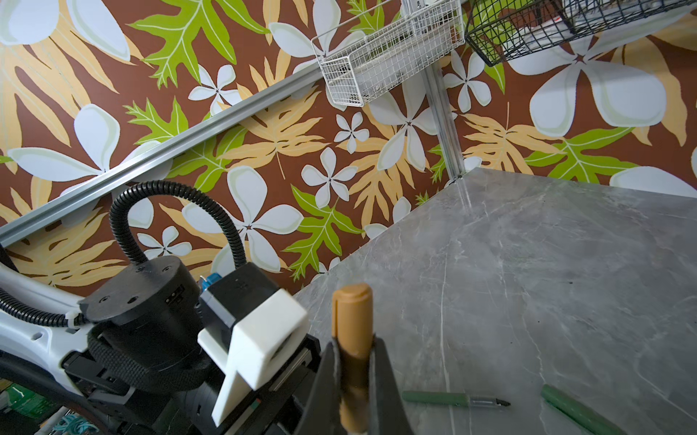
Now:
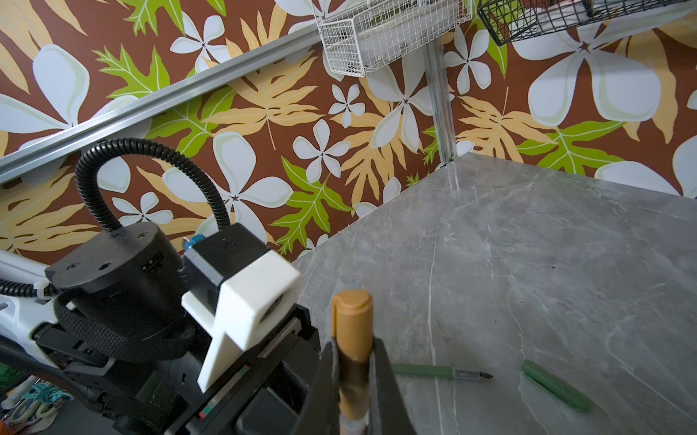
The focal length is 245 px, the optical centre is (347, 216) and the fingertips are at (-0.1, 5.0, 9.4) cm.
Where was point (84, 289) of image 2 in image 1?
[113, 322]
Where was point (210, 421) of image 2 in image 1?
out of view
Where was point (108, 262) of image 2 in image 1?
[135, 296]
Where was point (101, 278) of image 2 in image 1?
[130, 311]
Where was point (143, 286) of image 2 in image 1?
[166, 318]
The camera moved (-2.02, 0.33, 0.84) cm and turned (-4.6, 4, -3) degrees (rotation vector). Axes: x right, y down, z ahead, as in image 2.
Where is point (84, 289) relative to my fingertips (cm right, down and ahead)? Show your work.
Match in image 1: (113, 322)
Lens distortion: small
Corrected for the turn = (113, 322) rotated by (4.6, -4, 3) degrees = (81, 293)
Parallax in y = 293 - 289 = 4 px, too small to triangulate
Estimated depth ≈ 13.7 cm
Right of the camera ≈ -14.8 cm
Down from the camera ≈ 3.8 cm
Offset = (right, down, depth) - fingertips = (-14.8, 3.8, 13.7) - (-0.1, 5.0, 9.4) = (-14.7, -1.2, 4.3) cm
Between the fingers? no
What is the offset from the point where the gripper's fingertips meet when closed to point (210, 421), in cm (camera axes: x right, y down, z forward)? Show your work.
Match in image 1: out of view, so can't triangulate
Estimated depth ≈ 12.5 cm
Right of the camera ≈ -7.0 cm
Down from the camera ≈ 9.8 cm
Offset = (right, down, depth) - fingertips = (-7.0, 9.8, 12.5) - (-0.1, 5.0, 9.4) = (-6.9, 4.8, 3.1) cm
Between the fingers? no
